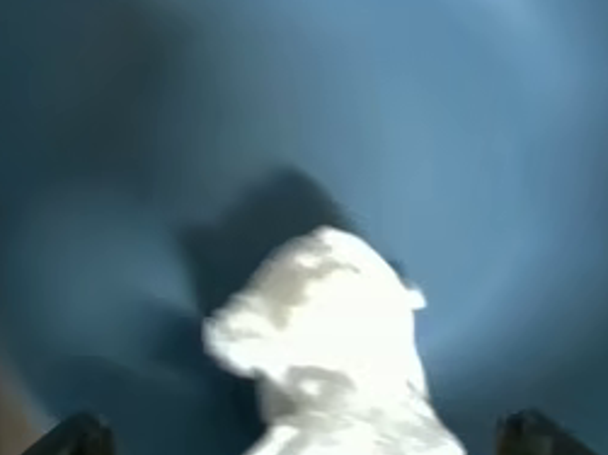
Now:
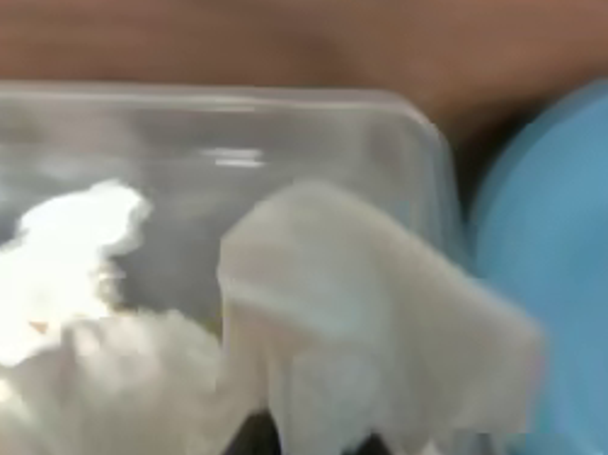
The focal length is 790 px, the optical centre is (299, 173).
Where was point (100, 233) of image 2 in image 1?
out of view
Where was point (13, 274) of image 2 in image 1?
out of view
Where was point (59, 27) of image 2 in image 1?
out of view
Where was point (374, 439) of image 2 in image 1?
on the gripper
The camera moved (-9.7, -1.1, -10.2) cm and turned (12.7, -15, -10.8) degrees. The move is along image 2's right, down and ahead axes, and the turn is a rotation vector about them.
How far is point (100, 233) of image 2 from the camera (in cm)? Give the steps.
Match in image 1: out of view, so can't triangulate
Depth by eye ≈ 25.9 cm
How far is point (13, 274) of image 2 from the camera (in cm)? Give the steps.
Match in image 1: out of view, so can't triangulate
Depth by eye ≈ 26.1 cm
